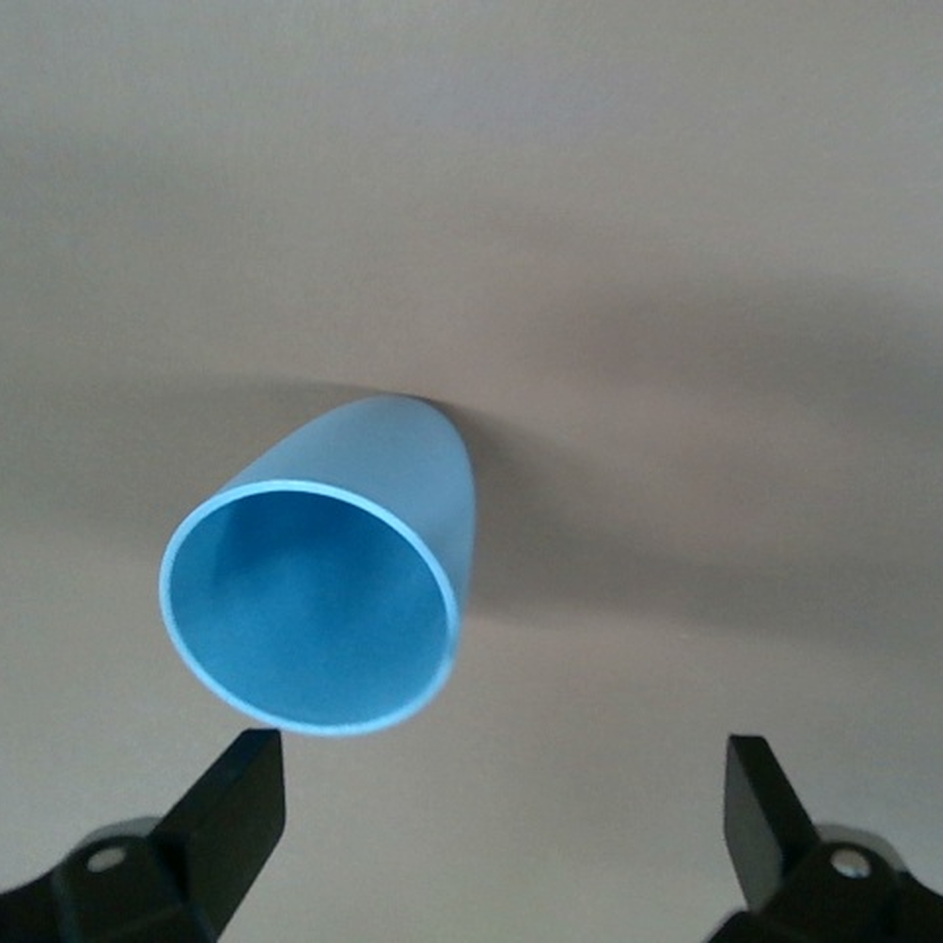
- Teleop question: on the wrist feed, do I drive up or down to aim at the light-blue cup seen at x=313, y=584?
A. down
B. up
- B. up
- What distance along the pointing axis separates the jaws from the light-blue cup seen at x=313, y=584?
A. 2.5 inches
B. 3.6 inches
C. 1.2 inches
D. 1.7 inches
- B. 3.6 inches
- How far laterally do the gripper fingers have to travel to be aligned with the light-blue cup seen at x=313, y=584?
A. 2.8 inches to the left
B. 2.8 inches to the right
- A. 2.8 inches to the left
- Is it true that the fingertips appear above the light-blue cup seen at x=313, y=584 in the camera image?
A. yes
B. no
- B. no
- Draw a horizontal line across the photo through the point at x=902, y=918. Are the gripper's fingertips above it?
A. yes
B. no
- A. yes
